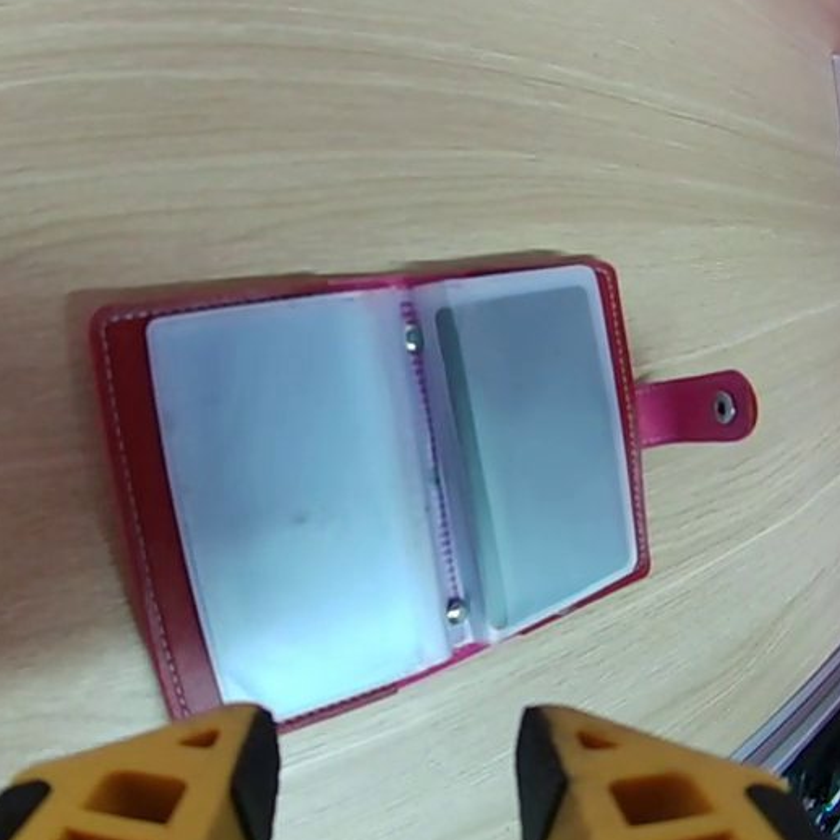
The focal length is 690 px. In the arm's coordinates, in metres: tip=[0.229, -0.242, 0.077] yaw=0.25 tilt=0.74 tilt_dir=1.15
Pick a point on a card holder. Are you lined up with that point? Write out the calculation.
Card holder: at (377, 474)
Spot straight below the gripper: (257, 633)
Error right in the picture ≈ 0.030 m
Error up in the picture ≈ 0.036 m
Picture right, in the arm's axes = (cos(yaw), sin(yaw)) = (cos(0.25), sin(0.25)) = (0.969, 0.247)
Picture up, in the arm's axes = (-sin(yaw), cos(yaw)) = (-0.247, 0.969)
Move = error right × picture right + error up × picture up = 0.030 × (0.969, 0.247) + 0.036 × (-0.247, 0.969) = (0.020, 0.042) m
Target = tip + move = (0.229, -0.242) + (0.020, 0.042) = (0.249, -0.200) m
Length of the move = √(0.020² + 0.042²) = 0.047 m
Lined up (within 0.02 m)? 0.047 ≥ 0.02, so no
